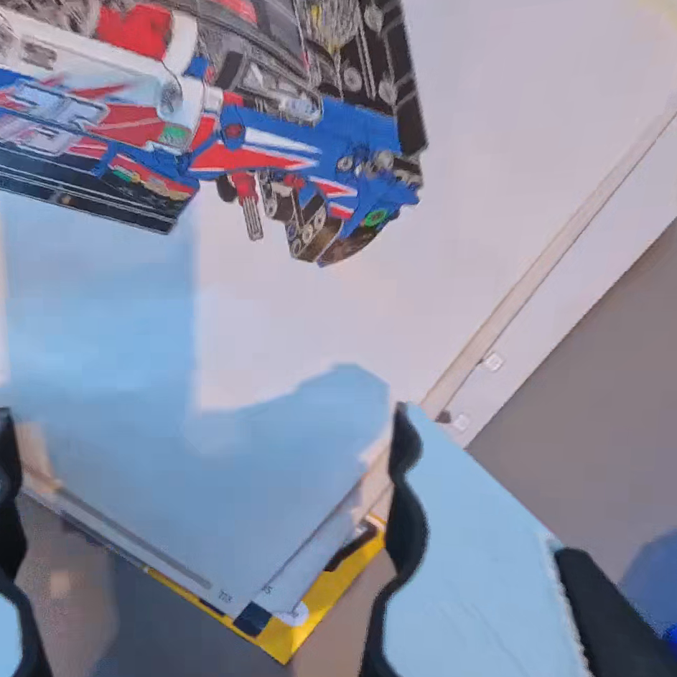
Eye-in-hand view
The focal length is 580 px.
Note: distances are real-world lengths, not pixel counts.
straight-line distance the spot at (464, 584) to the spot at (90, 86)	13.9 centimeters
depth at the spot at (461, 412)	17.9 centimeters
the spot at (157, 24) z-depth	15.1 centimeters
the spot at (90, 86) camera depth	14.7 centimeters
